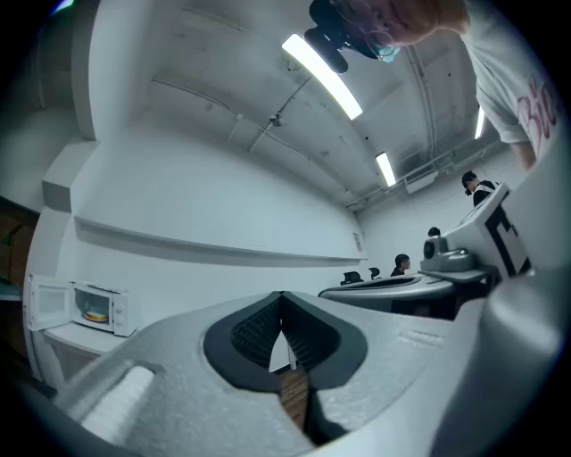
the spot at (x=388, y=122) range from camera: 1.811 m.
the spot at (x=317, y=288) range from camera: 2.011 m.
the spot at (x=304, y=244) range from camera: 1.979 m.
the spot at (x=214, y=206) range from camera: 1.270 m.
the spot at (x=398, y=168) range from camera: 2.850 m.
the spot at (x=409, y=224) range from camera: 3.009 m.
